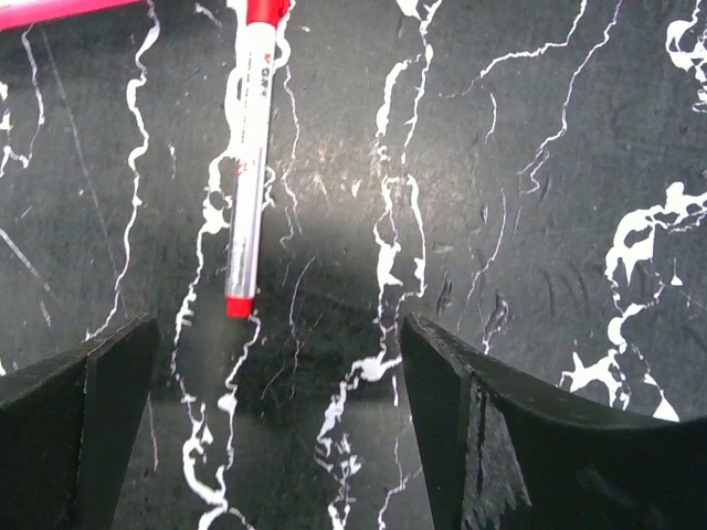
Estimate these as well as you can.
If I wanted my jaws lined up with the slim marker located at (248, 166), how far would I slide sideways?
Left by 10 mm.
Tell me how much farther the gripper must advance to line up with the slim marker located at (248, 166).
A: 49 mm B: 25 mm
A
